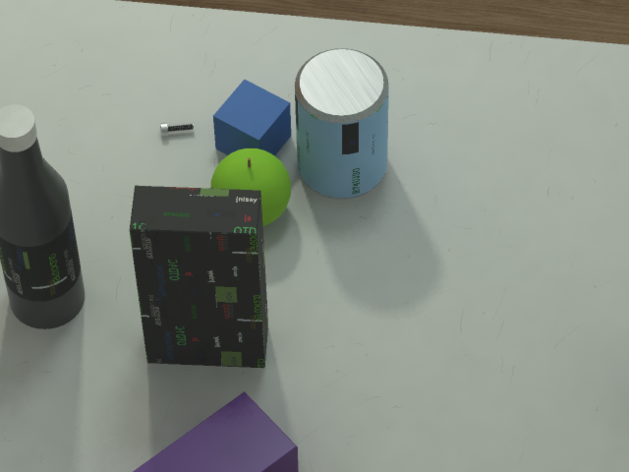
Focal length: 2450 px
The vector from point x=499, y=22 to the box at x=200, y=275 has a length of 122 cm.
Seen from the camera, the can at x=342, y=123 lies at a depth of 191 cm.
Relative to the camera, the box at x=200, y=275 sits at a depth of 180 cm.
